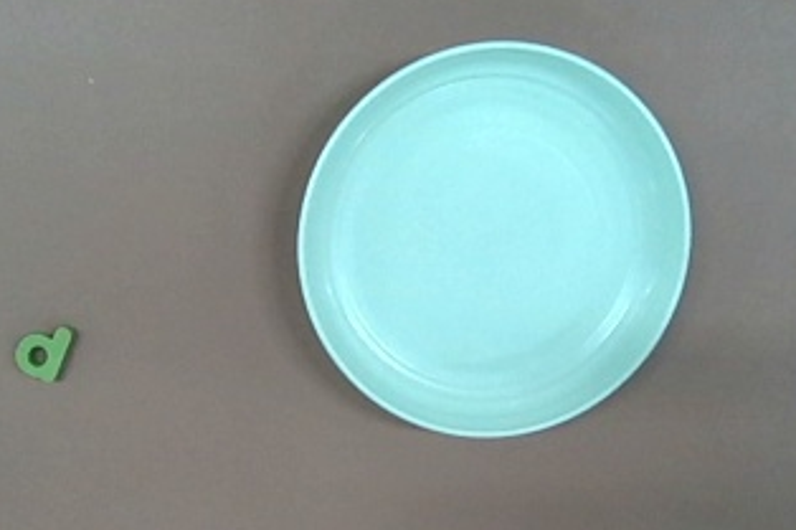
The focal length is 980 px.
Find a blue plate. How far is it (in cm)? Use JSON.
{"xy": [498, 221], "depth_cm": 51.1}
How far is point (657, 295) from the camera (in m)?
0.51
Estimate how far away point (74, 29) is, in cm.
48.5
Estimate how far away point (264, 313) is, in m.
0.53
